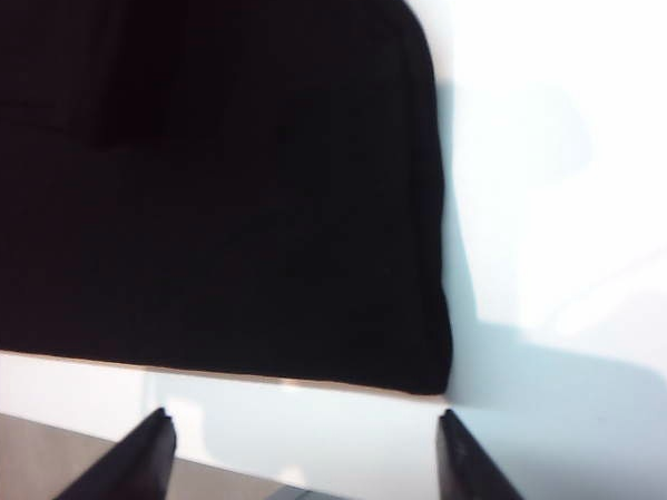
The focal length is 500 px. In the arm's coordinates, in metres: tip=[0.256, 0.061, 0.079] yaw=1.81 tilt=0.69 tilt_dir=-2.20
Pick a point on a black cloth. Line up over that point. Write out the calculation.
Black cloth: at (218, 168)
Spot straight below the gripper: (415, 357)
Offset right in the picture ≈ -0.070 m
Offset up in the picture ≈ 0.054 m
Picture right, in the arm's axes = (cos(yaw), sin(yaw)) = (cos(1.81), sin(1.81)) = (-0.237, 0.972)
Picture up, in the arm's axes = (-sin(yaw), cos(yaw)) = (-0.972, -0.237)
Move = offset right · picture right + offset up · picture up = -0.070 · (-0.237, 0.972) + 0.054 · (-0.972, -0.237) = (-0.036, -0.081) m
Goal = tip + move = (0.256, 0.061) + (-0.036, -0.081) = (0.220, -0.020) m
Length of the move = √((-0.036)² + (-0.081)²) = 0.089 m
Lined up already (within 0.02 m)? 0.089 ≥ 0.02, so no
